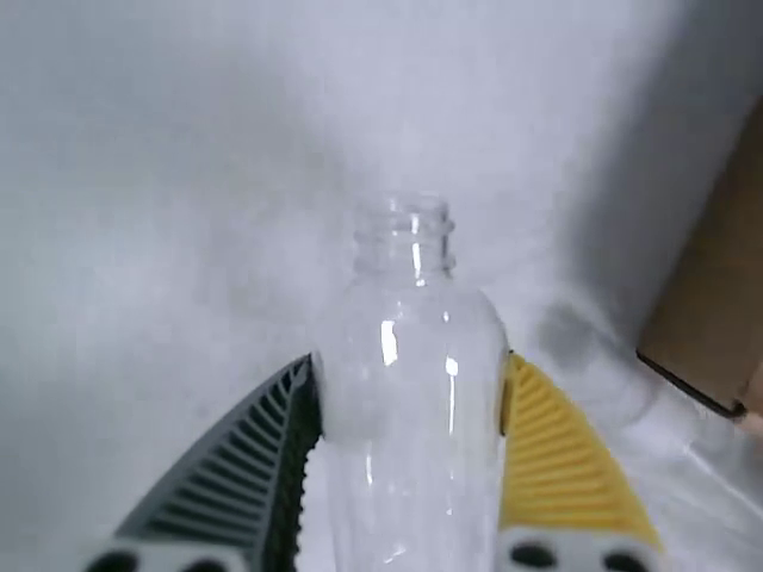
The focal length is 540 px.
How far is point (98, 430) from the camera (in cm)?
18.4
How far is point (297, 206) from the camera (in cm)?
17.6
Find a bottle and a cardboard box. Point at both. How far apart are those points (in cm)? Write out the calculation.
Bottle: at (403, 375), depth ≈ 12.1 cm
Cardboard box: at (703, 333), depth ≈ 16.5 cm
Gap in the image plane ≈ 9.4 cm
Depth gap = 16.5 - 12.1 = 4.4 cm
Total distance = √(gap in the image plane² + depth gap²) = √(9.4² + 4.4²) = 10.4 cm
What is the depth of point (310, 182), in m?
0.175
